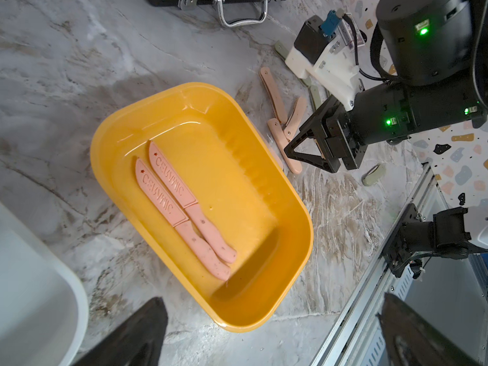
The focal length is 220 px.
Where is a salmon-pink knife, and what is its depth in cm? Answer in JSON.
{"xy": [161, 165], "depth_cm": 25.4}
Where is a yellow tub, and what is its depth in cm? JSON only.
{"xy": [191, 118], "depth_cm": 28.4}
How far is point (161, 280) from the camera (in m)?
0.24
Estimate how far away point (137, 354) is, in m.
0.08
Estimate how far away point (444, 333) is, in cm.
56.2
